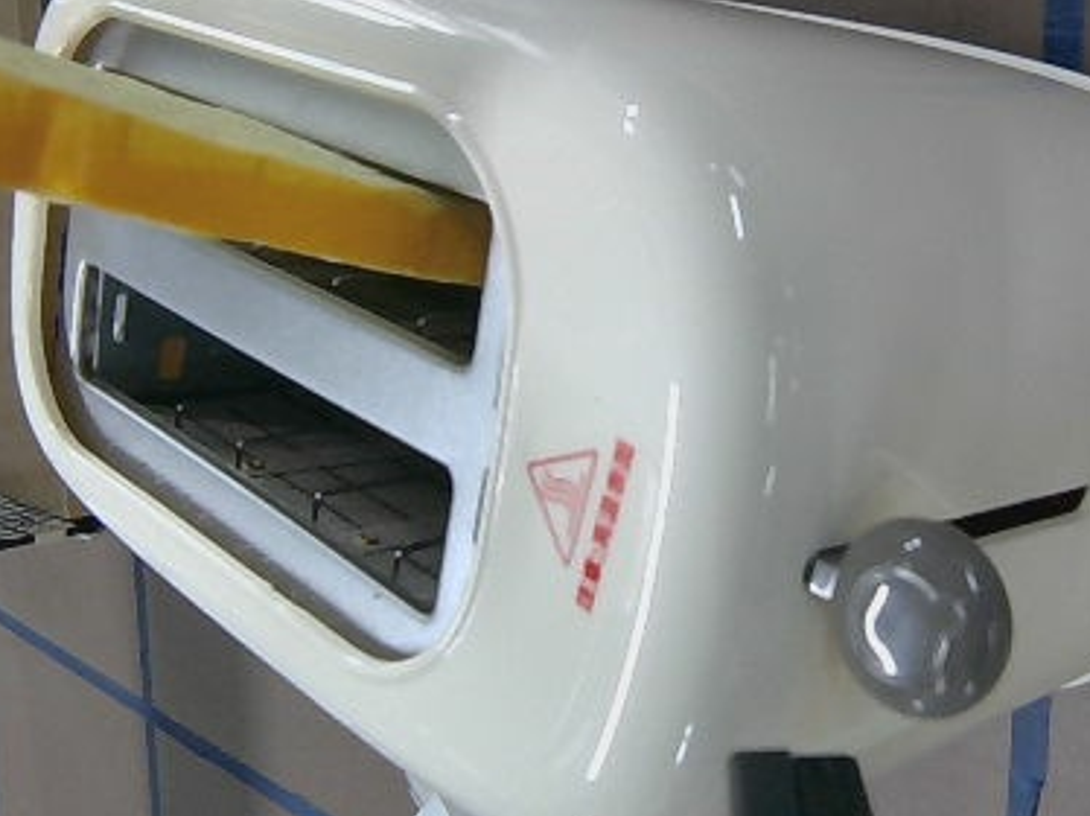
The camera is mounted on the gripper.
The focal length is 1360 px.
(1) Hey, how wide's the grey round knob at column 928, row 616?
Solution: 22 mm.
